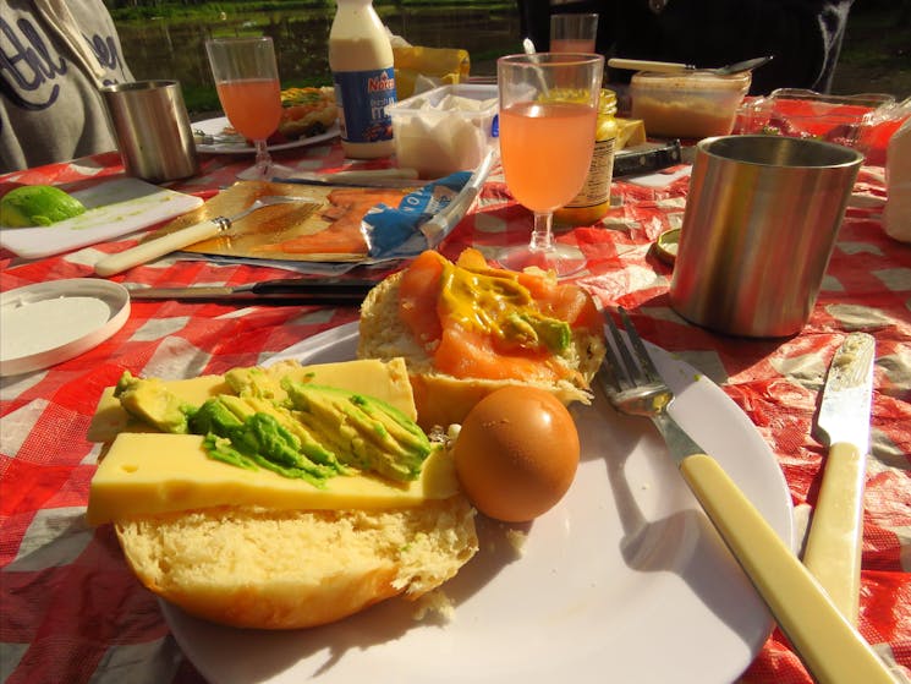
Along the viewing direction, how far away is the sliced cheese on bread at (225, 483)?
(a) 45.6 cm (b) 96.2 cm (c) 21.6 cm
Answer: c
How far away from the viewer does the second stainless steel cup at (761, 231) sit?
(a) 31.6 cm (b) 16.6 cm
Answer: a
As seen in the photo, which lies farther from the camera: the wine glass with pink juice at (545, 146) or the knife with white handle at (843, 475)?
(a) the knife with white handle (b) the wine glass with pink juice
Answer: b
How far is the sliced cheese on bread at (225, 483) to the sliced bread crust at (296, 559)?
(a) 0.9 cm (b) 6.7 cm (c) 3.5 cm (d) 1.8 cm
Answer: c
the camera and the sliced bread crust at (296, 559) less than 37 cm apart?
(a) Yes (b) No
Answer: a
Need the farther of pixel (741, 284) and pixel (235, 72) from the camera.
(a) pixel (235, 72) (b) pixel (741, 284)
Answer: a
How much distance lies between the second stainless steel cup at (761, 231) and the knife with white handle at (843, 475), point to point?
(a) 5.8 cm (b) 12.7 cm
Answer: b
